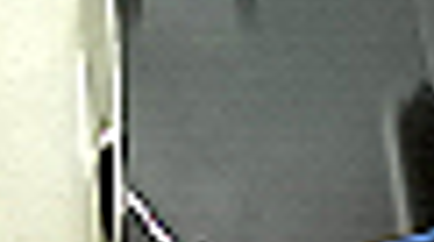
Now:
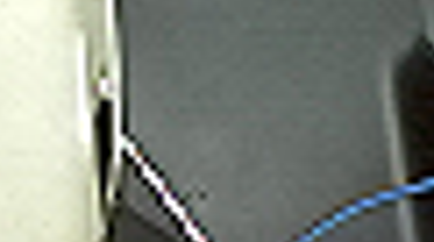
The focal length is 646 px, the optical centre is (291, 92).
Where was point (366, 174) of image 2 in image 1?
[371, 223]
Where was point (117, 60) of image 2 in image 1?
[120, 110]
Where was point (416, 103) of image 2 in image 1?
[419, 148]
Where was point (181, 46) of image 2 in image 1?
[184, 95]
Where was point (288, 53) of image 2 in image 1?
[290, 100]
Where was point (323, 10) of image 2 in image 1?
[326, 56]
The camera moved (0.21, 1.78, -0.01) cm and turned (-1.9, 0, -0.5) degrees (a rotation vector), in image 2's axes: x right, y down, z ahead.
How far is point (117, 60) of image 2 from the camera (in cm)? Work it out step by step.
Match in image 1: (120, 110)
Lens distortion: small
Corrected for the turn = (120, 110) rotated by (1.9, 0, 0.5) degrees = (120, 87)
Disparity in y = 87 - 60 = 27 px
Pixels from centre = 87 - 92 = -5 px
Depth = (focal length * move down - pixels from centre * move ahead) / disparity = (646 * 1.78 - (-5) * (-0.01)) / 27 = (1149.88 - 0.05) / 27 = 1149.83 / 27 = 42.6 cm
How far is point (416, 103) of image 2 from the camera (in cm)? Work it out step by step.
Match in image 1: (419, 148)
Lens distortion: small
Corrected for the turn = (419, 148) rotated by (1.9, 0, 0.5) degrees = (418, 128)
Disparity in y = 128 - 103 = 25 px
Pixels from centre = 128 - 92 = 36 px
Depth = (focal length * move down - pixels from centre * move ahead) / disparity = (646 * 1.78 - 36 * (-0.01)) / 25 = (1149.88 - (-0.36)) / 25 = 1150.24 / 25 = 46.0 cm
